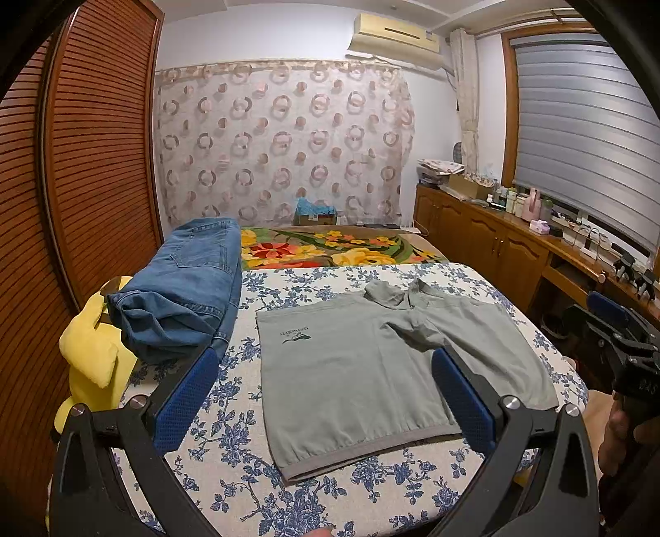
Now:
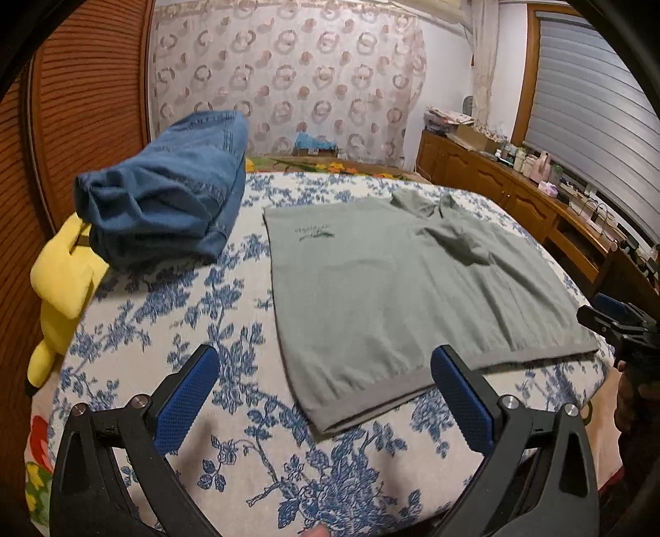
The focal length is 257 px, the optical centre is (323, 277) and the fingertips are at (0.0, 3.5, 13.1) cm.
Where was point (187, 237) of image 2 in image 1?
[198, 346]
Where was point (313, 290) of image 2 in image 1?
[290, 386]
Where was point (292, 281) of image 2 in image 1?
[276, 379]
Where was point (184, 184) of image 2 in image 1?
[192, 309]
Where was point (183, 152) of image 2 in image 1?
[188, 273]
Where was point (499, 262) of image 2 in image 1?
[457, 341]
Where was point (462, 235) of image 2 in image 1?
[417, 327]
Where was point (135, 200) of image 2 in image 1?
[156, 319]
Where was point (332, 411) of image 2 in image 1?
[294, 468]
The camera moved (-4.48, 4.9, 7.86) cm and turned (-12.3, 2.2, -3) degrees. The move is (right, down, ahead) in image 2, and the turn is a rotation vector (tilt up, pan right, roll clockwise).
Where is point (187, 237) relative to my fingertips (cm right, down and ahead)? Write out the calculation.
Same point in image 1: (198, 346)
Lens distortion: too large to triangulate
Depth by eye ~ 19.6 cm
Right of the camera ~ -11.7 cm
Down from the camera ~ -3.5 cm
Offset = (right, down, depth) - fingertips = (-11.7, -3.5, 19.6) - (0.0, 3.5, 13.1) = (-11.7, -7.0, 6.5) cm
Between the fingers? no
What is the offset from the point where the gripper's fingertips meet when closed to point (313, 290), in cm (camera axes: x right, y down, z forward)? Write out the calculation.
Same point in image 1: (290, 386)
Lens distortion: too large to triangulate
Depth by eye ~ 20.7 cm
Right of the camera = (x - centre x) * depth / focal length = (313 - 323) * 20.7 / 257 = -0.8 cm
Down from the camera = (y - centre y) * depth / focal length = (290 - 277) * 20.7 / 257 = 1.0 cm
Offset = (right, down, depth) - fingertips = (-0.8, 1.0, 20.7) - (0.0, 3.5, 13.1) = (-0.8, -2.5, 7.6) cm
Between the fingers? no
